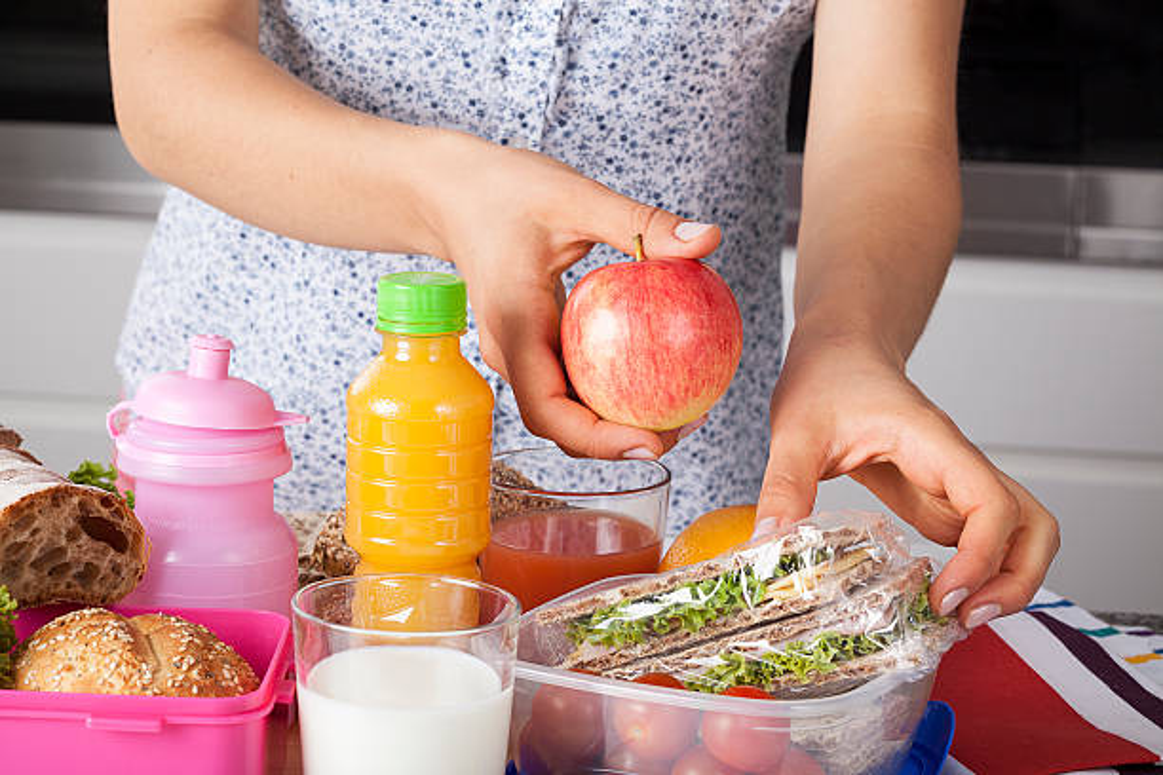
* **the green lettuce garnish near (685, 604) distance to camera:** 0.881 m
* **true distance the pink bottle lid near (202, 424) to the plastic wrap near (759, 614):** 0.250 m
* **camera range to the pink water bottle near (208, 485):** 0.947 m
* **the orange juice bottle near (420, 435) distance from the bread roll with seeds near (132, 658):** 0.151 m
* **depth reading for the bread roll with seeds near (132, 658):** 0.841 m
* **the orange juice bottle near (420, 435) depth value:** 0.915 m
